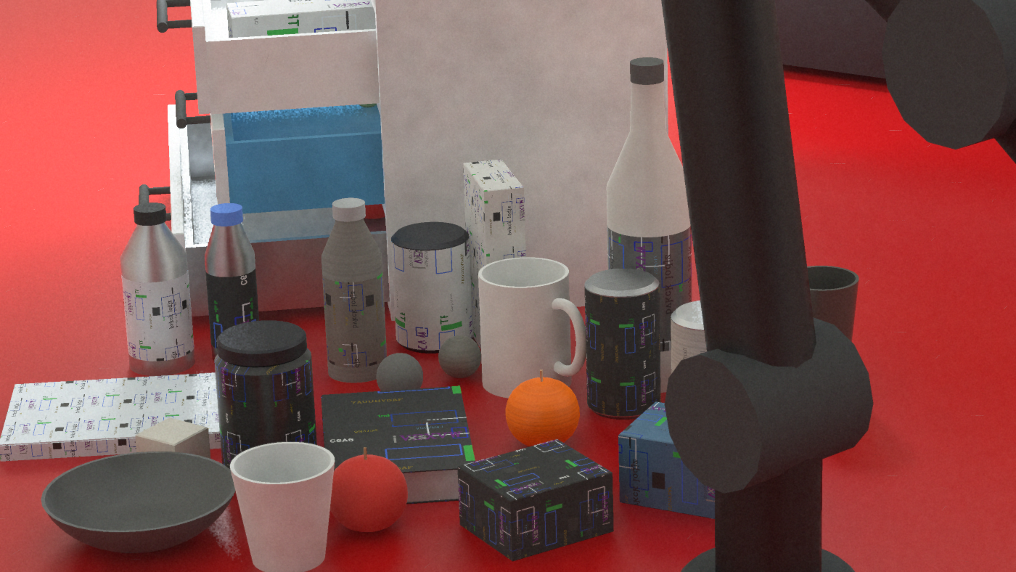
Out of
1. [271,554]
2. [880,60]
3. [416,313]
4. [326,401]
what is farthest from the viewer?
[880,60]

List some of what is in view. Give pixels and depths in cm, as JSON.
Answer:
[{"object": "bottle", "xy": [157, 296], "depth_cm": 244.7}, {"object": "bowl", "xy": [139, 500], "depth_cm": 219.0}]

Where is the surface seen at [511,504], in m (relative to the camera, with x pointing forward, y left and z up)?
(2.059, -0.003, -0.171)

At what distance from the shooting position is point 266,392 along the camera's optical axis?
7.175ft

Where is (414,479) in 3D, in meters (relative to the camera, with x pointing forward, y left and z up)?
(2.180, 0.078, -0.160)

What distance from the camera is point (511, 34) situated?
2.511m

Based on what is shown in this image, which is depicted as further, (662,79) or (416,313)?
(416,313)

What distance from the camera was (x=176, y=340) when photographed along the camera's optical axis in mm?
2469

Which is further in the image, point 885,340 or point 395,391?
point 885,340

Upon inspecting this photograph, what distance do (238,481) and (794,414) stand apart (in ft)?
1.497

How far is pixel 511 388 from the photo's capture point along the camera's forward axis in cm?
239.0

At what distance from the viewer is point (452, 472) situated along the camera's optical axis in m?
2.181

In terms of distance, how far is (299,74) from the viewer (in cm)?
251.8

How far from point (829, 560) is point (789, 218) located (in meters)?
0.286

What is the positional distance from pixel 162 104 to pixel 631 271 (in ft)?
3.853

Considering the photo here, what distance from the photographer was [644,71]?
231.6cm

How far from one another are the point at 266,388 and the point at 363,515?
15.3 centimetres

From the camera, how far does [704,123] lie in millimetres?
1837
